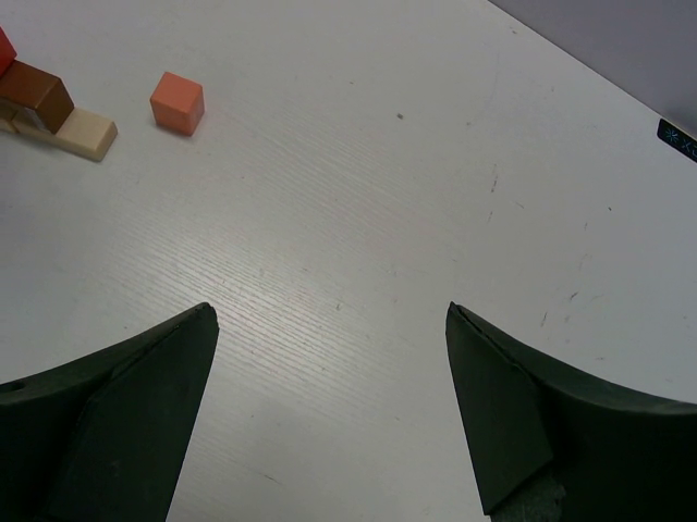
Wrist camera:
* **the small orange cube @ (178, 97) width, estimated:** 0.039 metres
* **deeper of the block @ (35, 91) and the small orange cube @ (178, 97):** the small orange cube
